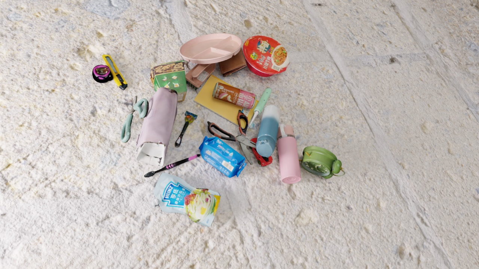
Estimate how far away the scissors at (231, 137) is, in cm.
114.0
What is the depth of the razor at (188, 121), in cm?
111.0
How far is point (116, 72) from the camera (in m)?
1.127
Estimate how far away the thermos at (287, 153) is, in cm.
115.4
